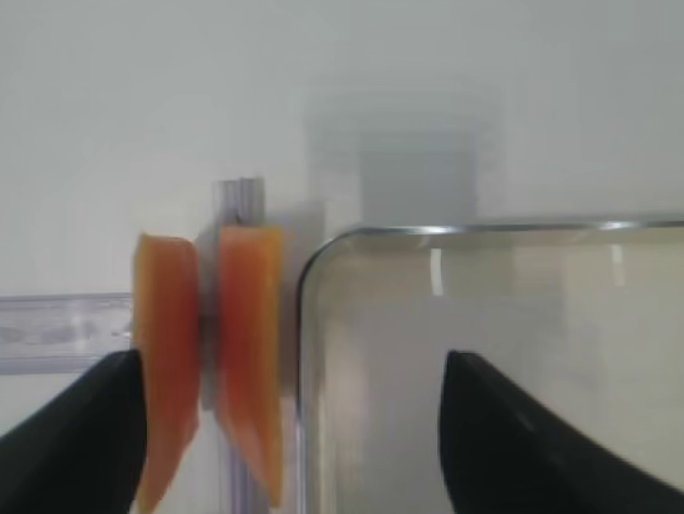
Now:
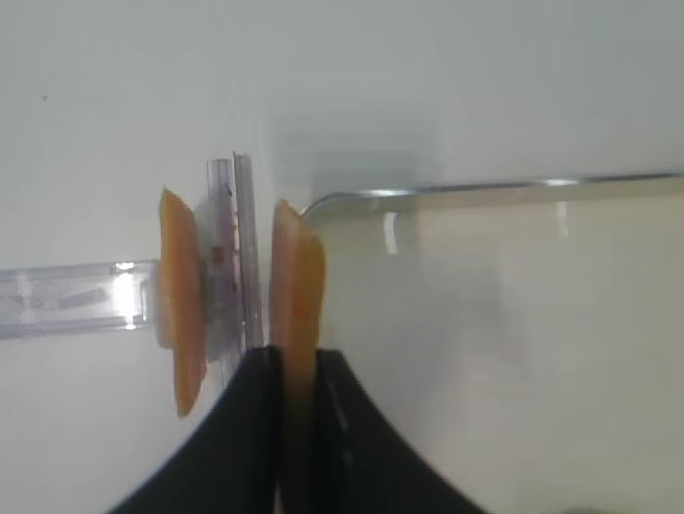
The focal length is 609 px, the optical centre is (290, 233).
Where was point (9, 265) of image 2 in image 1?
out of view
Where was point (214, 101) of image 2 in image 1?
[225, 112]
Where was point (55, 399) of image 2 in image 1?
hidden
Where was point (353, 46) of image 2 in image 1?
[391, 51]
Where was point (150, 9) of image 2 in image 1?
[154, 2]
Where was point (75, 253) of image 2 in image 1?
[61, 282]
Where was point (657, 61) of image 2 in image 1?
out of view
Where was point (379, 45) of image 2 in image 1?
[422, 50]
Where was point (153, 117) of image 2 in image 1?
[154, 129]
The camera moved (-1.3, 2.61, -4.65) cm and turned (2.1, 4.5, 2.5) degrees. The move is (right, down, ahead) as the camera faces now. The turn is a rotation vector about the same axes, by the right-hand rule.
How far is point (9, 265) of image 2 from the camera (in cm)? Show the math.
Match in image 1: out of view, so can't triangulate
Estimated depth ≈ 30.8 cm
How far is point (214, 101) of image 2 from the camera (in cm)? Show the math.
Match in image 1: (225, 112)
Lens distortion: small
Corrected for the turn = (225, 112) rotated by (-2.1, -4.5, -2.5) degrees = (172, 138)
Parallax in x = 172 − 214 = -42 px
Pixels from centre = 172 − 290 = -118 px
Depth = (focal length × move right − pixels from centre × move ahead) ÷ parallax = (609 × (-1.3) − (-118) × (-4.65)) ÷ (-42) = (-791.7 − 548.7) ÷ (-42) = -1340.4 ÷ (-42) = 31.9 cm
